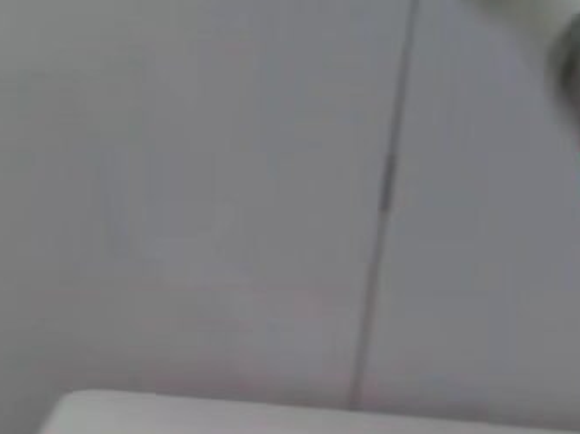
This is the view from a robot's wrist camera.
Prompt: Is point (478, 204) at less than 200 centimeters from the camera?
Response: yes

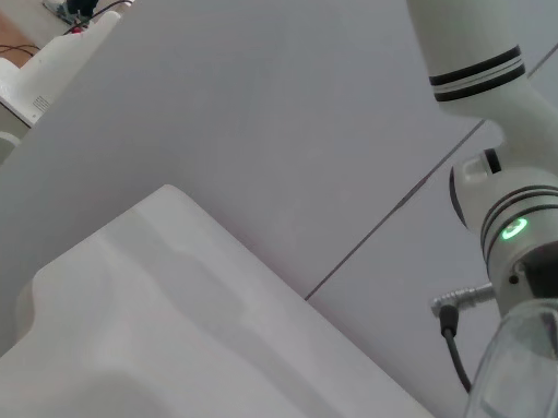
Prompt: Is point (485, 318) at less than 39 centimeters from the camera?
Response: no

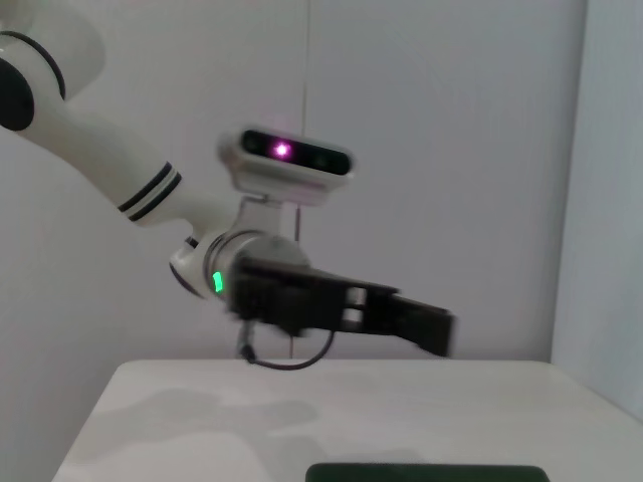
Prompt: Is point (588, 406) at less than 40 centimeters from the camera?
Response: no

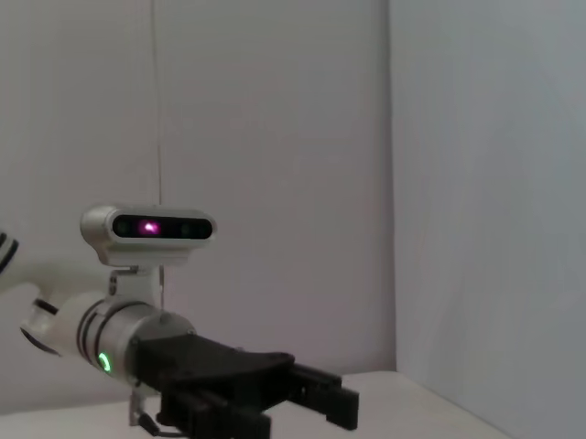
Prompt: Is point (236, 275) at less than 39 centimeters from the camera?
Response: no

